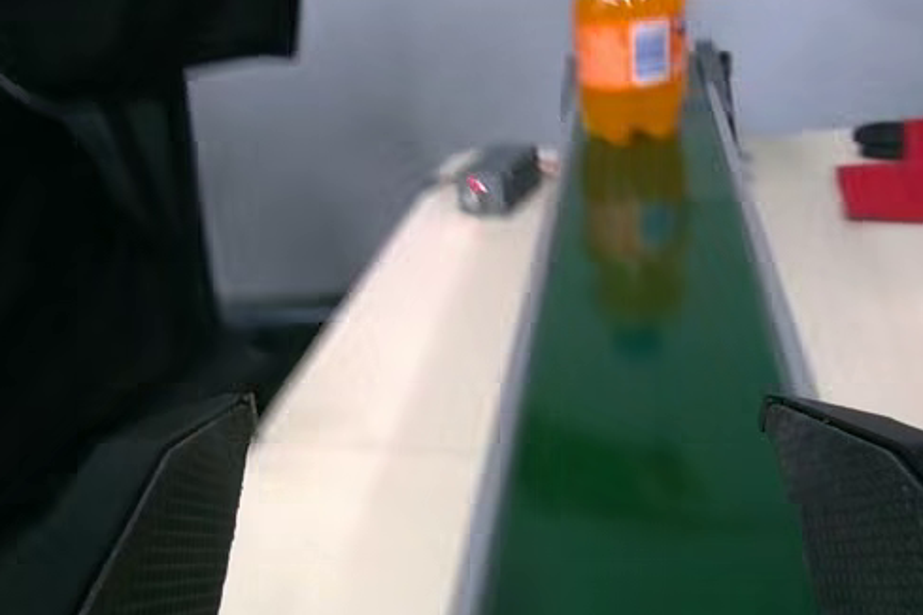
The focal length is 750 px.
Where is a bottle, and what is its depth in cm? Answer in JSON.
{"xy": [631, 31], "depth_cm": 41.0}
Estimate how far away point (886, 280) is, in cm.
39.5
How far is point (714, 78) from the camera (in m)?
0.528
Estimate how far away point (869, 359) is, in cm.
34.3
